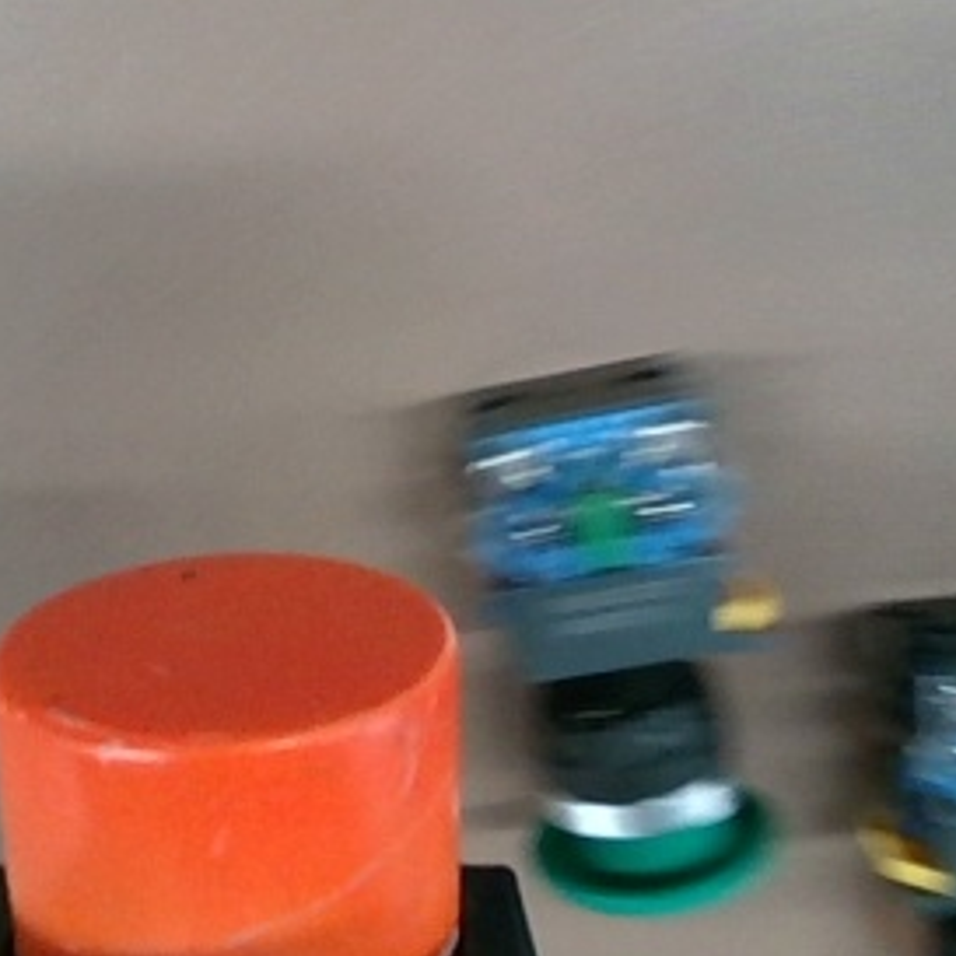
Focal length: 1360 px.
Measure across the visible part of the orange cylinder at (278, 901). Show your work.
Physical size ≈ 4.1 cm
Edge pixels: (15, 901), (456, 901)
Size in pixels = 456 - 15 = 441 px
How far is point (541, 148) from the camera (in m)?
0.203
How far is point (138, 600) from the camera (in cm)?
13.9
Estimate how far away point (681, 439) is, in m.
0.189
